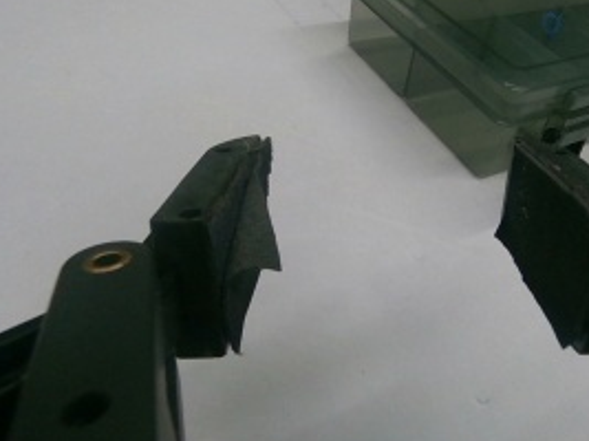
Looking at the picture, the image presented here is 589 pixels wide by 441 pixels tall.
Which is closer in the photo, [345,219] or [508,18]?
[345,219]

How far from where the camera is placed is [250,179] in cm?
10.3

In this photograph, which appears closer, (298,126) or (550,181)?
(550,181)

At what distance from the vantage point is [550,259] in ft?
0.288

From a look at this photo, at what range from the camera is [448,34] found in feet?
0.642

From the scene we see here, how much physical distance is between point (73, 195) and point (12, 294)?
44mm

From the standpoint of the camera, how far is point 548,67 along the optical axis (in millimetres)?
182

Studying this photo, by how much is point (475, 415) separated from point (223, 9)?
263 millimetres

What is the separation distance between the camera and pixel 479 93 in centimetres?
18.3

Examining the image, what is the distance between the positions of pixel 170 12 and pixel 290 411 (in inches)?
9.56

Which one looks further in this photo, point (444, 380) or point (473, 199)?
point (473, 199)

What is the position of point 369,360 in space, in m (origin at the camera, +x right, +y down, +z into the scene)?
(0.024, 0.044, 0.150)

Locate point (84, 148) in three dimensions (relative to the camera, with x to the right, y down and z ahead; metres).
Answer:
(-0.084, -0.030, 0.208)

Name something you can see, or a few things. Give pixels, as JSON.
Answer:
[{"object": "box", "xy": [543, 40]}]

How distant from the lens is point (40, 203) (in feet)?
0.614

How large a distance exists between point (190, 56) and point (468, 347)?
0.657ft

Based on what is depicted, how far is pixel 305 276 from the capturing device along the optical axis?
0.169m

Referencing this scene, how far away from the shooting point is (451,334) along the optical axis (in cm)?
15.6
